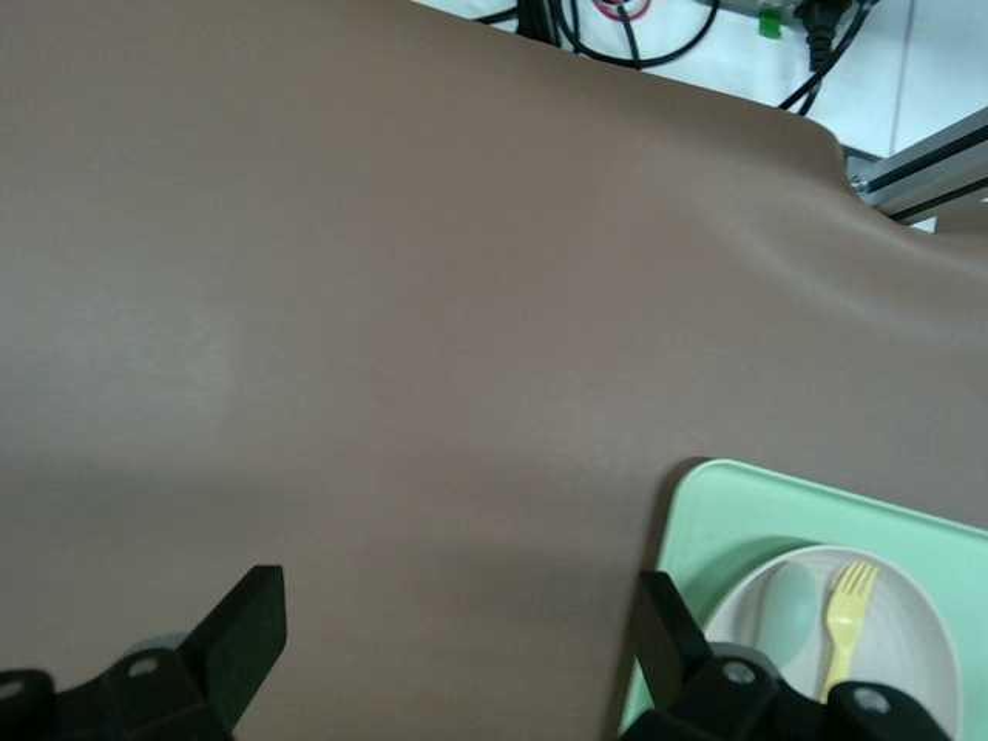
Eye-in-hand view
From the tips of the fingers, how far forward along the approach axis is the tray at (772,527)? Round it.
0.23 m

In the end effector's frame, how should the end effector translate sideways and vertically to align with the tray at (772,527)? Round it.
Right by 0.19 m, down by 0.06 m

